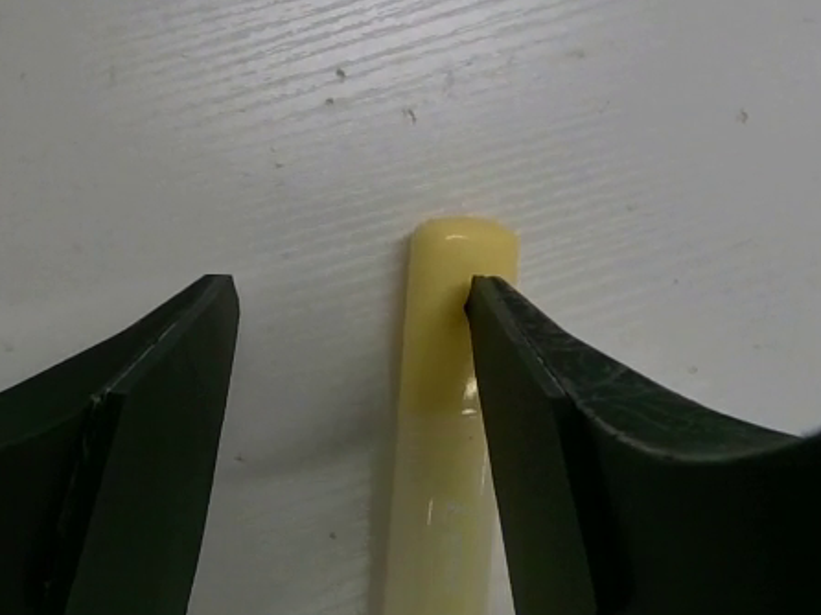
Relative to my fingers, the short yellow plastic marker stick at (440, 503) is on my right.
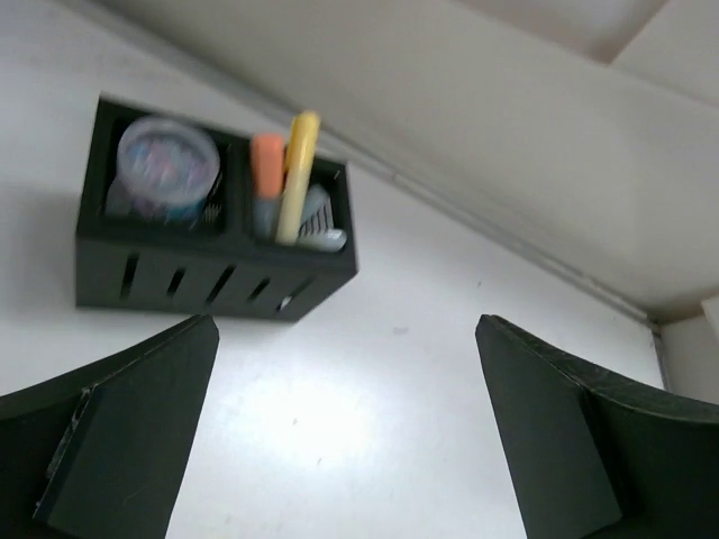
Relative to my fingers, the organizer at (208, 266) is on my left.
